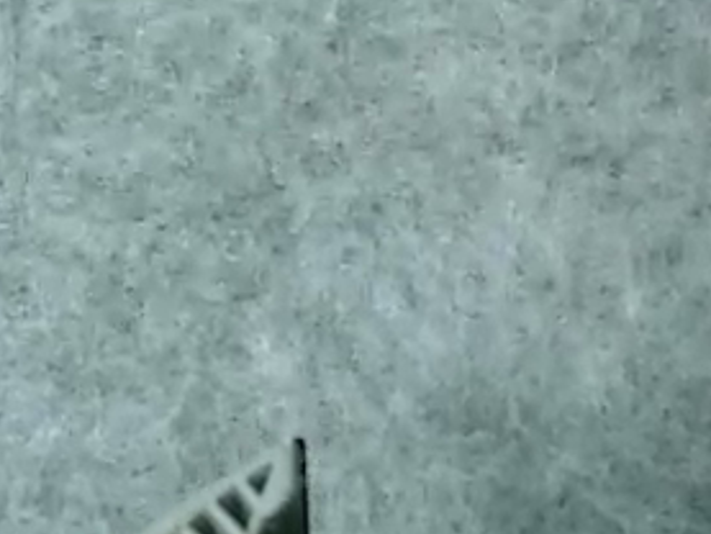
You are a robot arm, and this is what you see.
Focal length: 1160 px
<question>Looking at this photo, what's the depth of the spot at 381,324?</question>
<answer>0.185 m, roughly.</answer>
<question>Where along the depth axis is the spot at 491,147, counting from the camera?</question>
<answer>That's 0.192 m.</answer>
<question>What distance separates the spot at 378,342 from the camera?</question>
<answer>That's 0.184 m.</answer>
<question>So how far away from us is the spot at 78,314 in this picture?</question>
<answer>Looks like 0.185 m.</answer>
